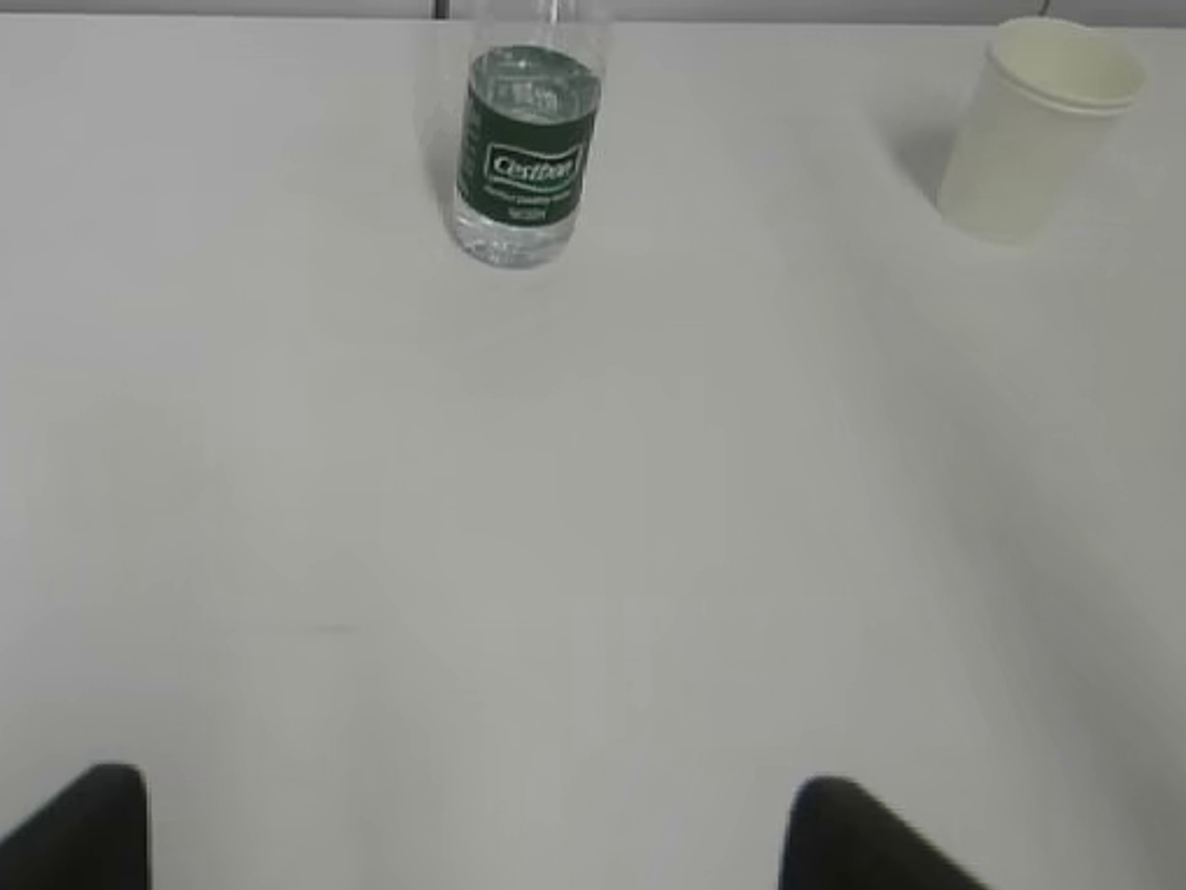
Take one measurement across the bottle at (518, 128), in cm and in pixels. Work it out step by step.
True size ~ 5.5 cm
Opposite edges: (465, 122), (589, 138)
Apparent size = sqrt((589 - 465)**2 + (138 - 122)**2) = 125 px
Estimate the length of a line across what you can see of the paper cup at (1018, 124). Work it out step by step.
True size ~ 6.0 cm
Opposite edges: (972, 101), (1089, 160)
Apparent size = sqrt((1089 - 972)**2 + (160 - 101)**2) = 131 px
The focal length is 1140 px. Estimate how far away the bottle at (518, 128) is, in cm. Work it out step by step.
Distance = focal length * true size / apparent size = 1140 * 5.5 / 125 = 50.2 cm
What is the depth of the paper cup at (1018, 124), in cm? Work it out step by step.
Distance = focal length * true size / apparent size = 1140 * 6.0 / 131 = 52.2 cm
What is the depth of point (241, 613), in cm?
41.2
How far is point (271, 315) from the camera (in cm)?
51.3
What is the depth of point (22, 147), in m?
0.579
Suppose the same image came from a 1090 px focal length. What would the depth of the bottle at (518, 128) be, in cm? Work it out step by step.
Distance = focal length * true size / apparent size = 1090 * 5.5 / 125 = 48.0 cm
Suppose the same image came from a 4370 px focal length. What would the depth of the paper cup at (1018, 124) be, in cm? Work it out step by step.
Distance = focal length * true size / apparent size = 4370 * 6.0 / 131 = 200.2 cm
